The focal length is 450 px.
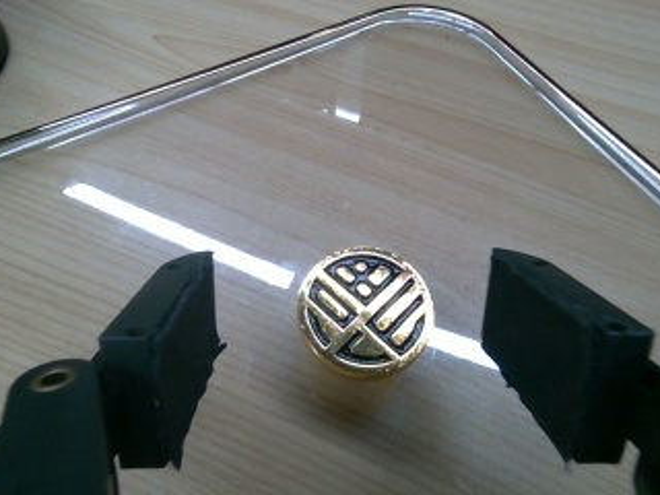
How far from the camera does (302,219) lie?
15.5 centimetres

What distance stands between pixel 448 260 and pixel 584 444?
0.282 feet

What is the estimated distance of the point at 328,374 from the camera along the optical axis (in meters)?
0.130

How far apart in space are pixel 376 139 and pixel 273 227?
0.055 metres

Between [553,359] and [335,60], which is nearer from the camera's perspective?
[553,359]

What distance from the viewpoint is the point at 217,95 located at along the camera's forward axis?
182mm

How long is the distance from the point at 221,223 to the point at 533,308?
10.5 cm

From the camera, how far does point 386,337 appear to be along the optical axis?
0.109m

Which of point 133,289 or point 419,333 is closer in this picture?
point 419,333

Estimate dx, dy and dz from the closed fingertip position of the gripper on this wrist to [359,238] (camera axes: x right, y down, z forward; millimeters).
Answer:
(6, -10, 40)

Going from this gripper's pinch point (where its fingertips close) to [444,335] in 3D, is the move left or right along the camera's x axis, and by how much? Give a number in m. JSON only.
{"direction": "right", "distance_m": 0.030}

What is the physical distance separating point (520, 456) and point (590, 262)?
6.9 cm

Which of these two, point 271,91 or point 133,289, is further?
point 271,91

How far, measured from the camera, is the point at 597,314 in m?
0.067

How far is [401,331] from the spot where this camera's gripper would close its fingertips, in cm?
1.9

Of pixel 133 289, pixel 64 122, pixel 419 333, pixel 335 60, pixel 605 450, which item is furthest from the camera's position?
pixel 335 60

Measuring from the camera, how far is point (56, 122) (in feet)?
0.563

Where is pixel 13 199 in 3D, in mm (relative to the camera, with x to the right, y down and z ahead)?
(-112, -17, 154)

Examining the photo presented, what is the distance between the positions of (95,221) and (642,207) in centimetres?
19.3

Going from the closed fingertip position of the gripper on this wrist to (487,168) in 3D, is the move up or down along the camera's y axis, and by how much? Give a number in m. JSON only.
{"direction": "up", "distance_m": 0.036}

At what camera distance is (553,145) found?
176 millimetres

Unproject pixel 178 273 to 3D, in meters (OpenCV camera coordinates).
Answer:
(-0.028, 0.005, 0.081)

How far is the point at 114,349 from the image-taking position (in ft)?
0.196

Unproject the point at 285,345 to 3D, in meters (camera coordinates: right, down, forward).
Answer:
(-0.013, 0.029, 0.134)

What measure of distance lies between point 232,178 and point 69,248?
0.060m

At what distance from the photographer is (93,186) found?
0.158 m

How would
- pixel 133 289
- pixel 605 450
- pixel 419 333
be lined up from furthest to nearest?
pixel 133 289
pixel 419 333
pixel 605 450
